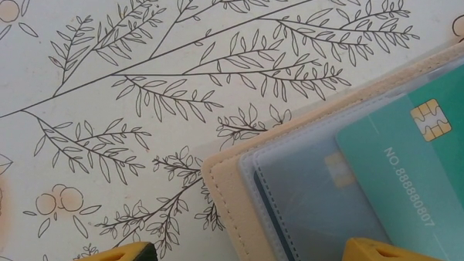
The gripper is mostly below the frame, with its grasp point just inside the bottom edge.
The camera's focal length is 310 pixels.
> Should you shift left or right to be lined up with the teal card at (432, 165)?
From what I can see, right.
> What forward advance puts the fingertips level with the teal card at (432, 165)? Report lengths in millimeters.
About 12 millimeters.
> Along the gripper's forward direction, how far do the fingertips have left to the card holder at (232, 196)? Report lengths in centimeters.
1.9 centimeters forward.
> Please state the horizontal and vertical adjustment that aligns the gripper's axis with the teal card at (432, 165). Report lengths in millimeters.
It's 56 millimeters right and 25 millimeters up.
